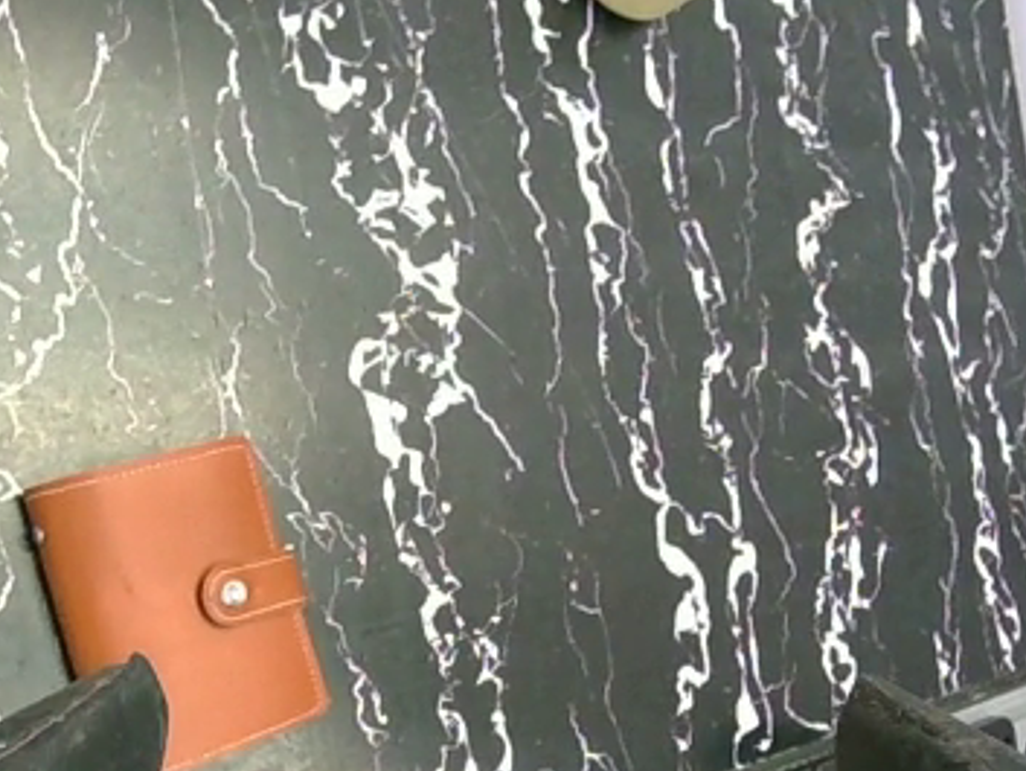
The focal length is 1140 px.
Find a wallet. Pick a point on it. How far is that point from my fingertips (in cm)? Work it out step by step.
Where the fingertips would meet: pixel (494, 694), depth ≈ 14.9 cm
Wallet: pixel (164, 562), depth ≈ 38.0 cm
Ahead = object depth - fingertip depth = 38.0 - 14.9 = 23.1 cm
Right of the fingertips ≈ -11.3 cm
Down from the fingertips ≈ -1.4 cm
Distance = √(ahead² + right² + down²) = √(23.1² + (-11.3)² + (-1.4)²) = 25.8 cm
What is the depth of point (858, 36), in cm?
65.9
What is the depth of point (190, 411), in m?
0.408
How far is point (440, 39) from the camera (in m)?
0.485
